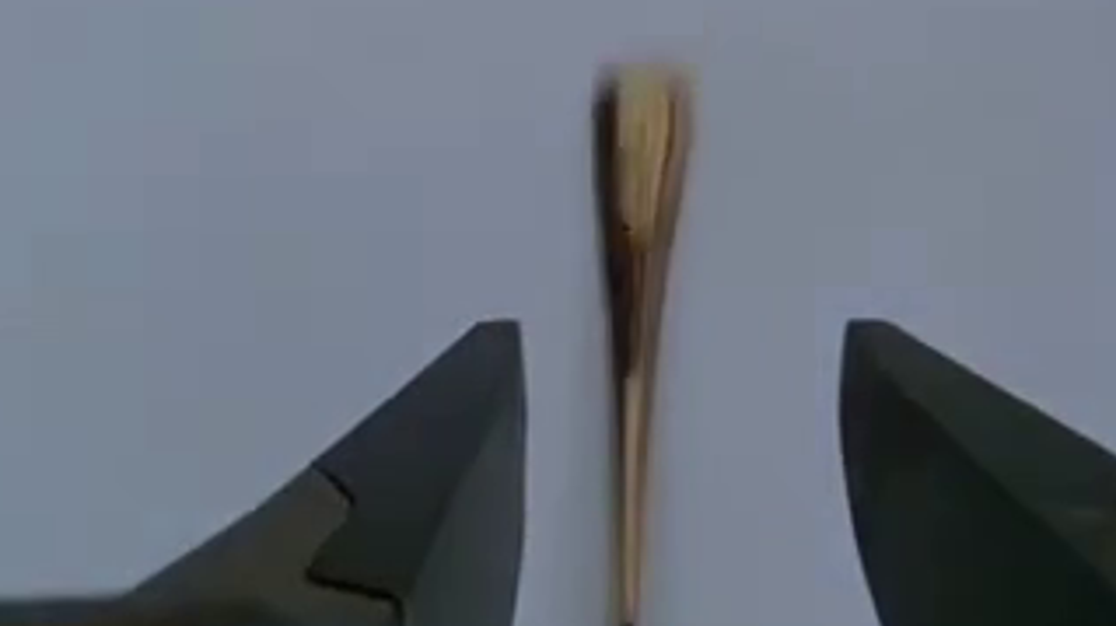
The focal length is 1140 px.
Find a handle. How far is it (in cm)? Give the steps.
Location: (641, 117)
Endpoints: (643, 64), (643, 550)
Apparent span = 550 − 64 = 486 px
Actual span ≈ 10.3 cm
Distance = focal length × actual span / apparent span = 1140 × 10.3 / 486 = 24.2 cm
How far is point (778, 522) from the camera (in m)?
0.245
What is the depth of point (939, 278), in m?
0.246
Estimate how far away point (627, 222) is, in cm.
23.9
